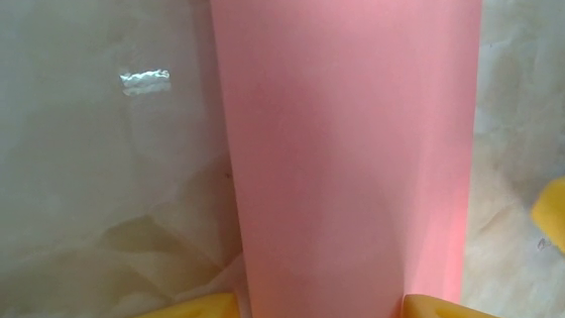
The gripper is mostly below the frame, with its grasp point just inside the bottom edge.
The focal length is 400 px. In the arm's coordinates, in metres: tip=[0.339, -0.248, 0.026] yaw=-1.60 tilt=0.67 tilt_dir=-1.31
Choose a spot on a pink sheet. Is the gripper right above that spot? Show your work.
Pink sheet: at (348, 19)
Where the gripper would land: (319, 311)
Gap right in the picture ≈ 0.005 m
Gap up in the picture ≈ 0.065 m
Picture right, in the arm's axes = (cos(yaw), sin(yaw)) = (cos(-1.60), sin(-1.60)) = (-0.029, -1.000)
Picture up, in the arm's axes = (-sin(yaw), cos(yaw)) = (1.000, -0.029)
Move = gap right × picture right + gap up × picture up = 0.005 × (-0.029, -1.000) + 0.065 × (1.000, -0.029) = (0.065, -0.007) m
New position = tip + move = (0.339, -0.248) + (0.065, -0.007) = (0.404, -0.255) m
Length of the move = √(0.065² + (-0.007)²) = 0.065 m
Lined up (within 0.02 m)? 0.065 ≥ 0.02, so no
